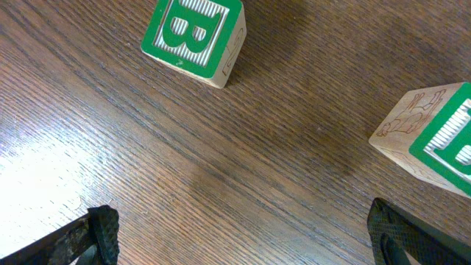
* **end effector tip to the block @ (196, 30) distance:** 0.075 m.
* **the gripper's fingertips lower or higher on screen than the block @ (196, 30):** Lower.
